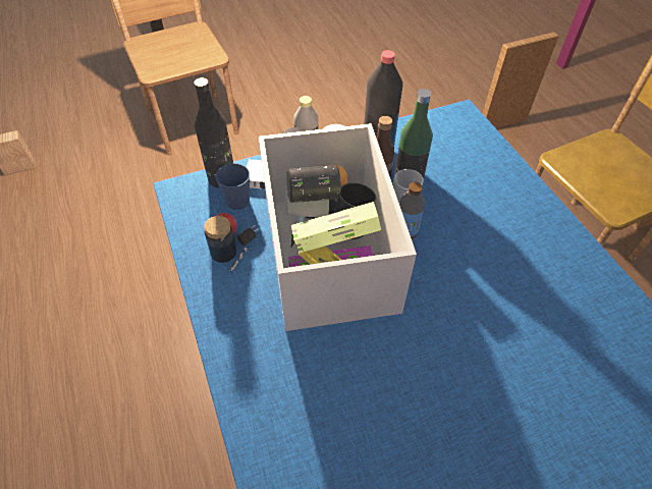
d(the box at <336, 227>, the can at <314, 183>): 11.7 centimetres
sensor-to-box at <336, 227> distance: 105.4 centimetres
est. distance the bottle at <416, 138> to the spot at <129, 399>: 149.0 centimetres
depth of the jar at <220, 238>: 116.6 centimetres
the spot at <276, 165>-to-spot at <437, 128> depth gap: 28.6 centimetres
